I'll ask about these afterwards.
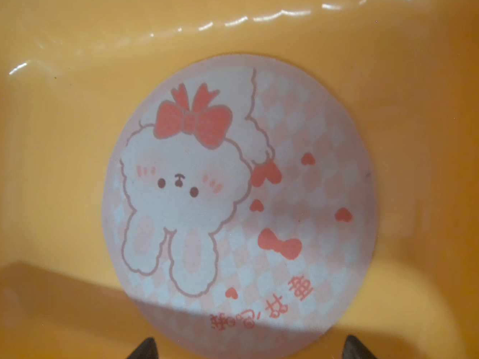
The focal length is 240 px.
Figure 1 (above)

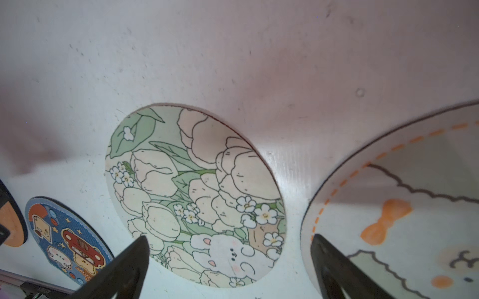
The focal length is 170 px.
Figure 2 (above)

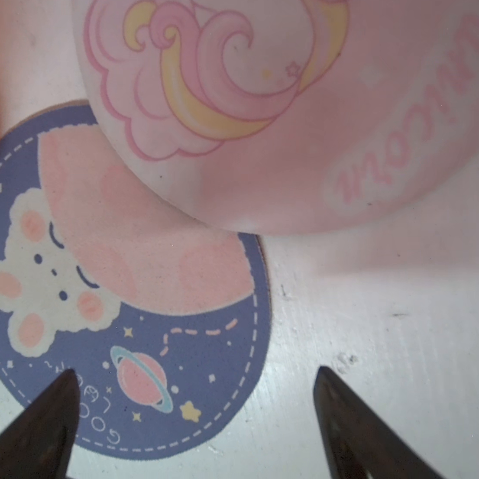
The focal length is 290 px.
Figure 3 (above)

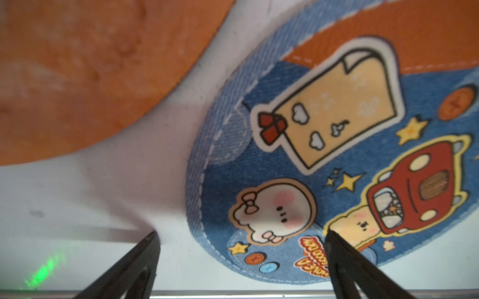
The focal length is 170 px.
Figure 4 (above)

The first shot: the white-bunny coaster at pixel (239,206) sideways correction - left: 1.0 cm
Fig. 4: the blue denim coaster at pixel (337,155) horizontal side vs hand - right
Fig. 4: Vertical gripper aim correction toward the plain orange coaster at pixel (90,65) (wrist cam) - up
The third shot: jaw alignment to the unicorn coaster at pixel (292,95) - right: 3.5 cm / up: 7.7 cm
